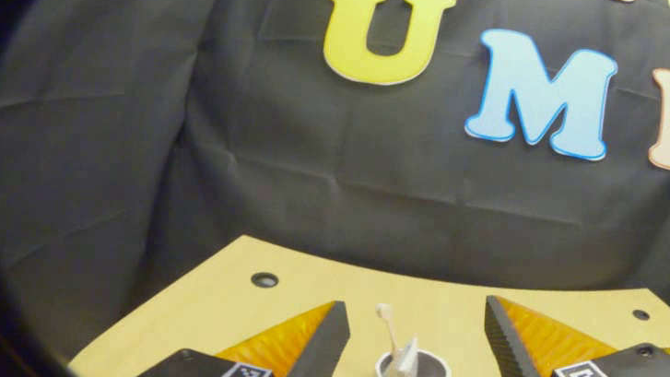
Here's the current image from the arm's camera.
Point column 269, row 8 appears at a camera distance of 865 millimetres.
The distance of point column 613, row 105 from point column 627, row 226 is about 427 millimetres.
From the viewpoint of this photo, point column 532, row 299 is 599 millimetres away.
The distance of point column 464, row 123 from point column 666, row 245 is about 871 millimetres.
The distance of point column 532, row 299 from point column 269, row 8 is about 1340 millimetres.
The image puts point column 666, row 245 at a depth of 474 millimetres.
In this image, the depth of point column 464, row 123 is roughly 718 millimetres.
Along the camera's viewing axis, point column 390, row 252 is 848 millimetres out.
